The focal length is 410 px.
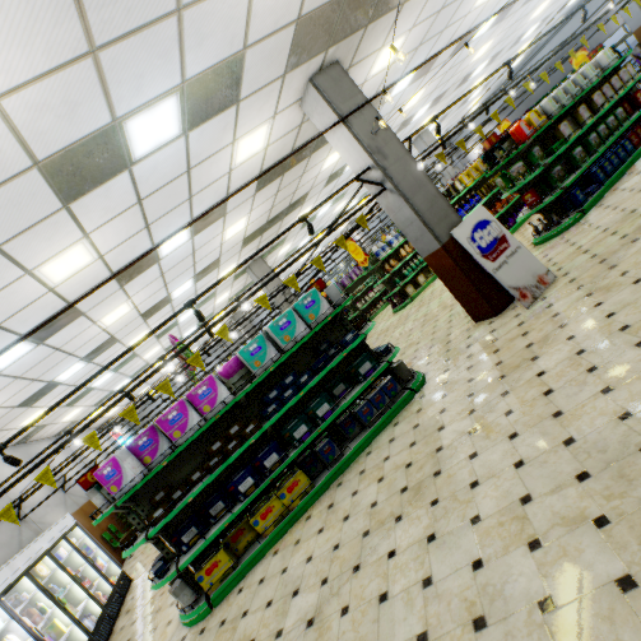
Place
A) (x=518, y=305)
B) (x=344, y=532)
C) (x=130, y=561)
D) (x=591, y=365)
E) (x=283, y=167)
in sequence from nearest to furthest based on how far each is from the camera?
1. (x=591, y=365)
2. (x=344, y=532)
3. (x=518, y=305)
4. (x=283, y=167)
5. (x=130, y=561)

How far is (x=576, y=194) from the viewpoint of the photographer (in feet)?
28.1

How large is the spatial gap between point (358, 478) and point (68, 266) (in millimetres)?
5255

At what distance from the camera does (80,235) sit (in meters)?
5.75

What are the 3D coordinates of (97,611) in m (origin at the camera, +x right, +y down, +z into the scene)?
(-4.46, 5.82, 7.79)

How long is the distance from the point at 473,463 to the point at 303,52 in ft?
19.4

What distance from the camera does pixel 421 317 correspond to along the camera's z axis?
11535 mm

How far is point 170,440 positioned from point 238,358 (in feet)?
5.31

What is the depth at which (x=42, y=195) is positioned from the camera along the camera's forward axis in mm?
4593

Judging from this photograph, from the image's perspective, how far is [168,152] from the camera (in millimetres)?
5678

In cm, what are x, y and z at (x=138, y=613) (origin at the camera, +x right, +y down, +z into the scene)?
(-340, 549, 727)

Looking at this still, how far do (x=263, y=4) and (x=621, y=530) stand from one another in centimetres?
575

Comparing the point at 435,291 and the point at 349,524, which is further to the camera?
the point at 435,291

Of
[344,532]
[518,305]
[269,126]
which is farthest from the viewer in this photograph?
[269,126]

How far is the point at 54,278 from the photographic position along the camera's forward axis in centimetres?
617

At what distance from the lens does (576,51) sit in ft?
43.2

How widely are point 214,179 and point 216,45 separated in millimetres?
2843

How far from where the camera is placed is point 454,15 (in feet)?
30.9

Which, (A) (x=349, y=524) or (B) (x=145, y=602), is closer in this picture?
(A) (x=349, y=524)

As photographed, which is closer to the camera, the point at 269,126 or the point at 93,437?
the point at 93,437

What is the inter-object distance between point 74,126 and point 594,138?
9799 mm

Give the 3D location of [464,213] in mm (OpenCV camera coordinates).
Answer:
(4145, -3032, 11927)

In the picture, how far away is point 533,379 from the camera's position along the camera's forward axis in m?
4.44
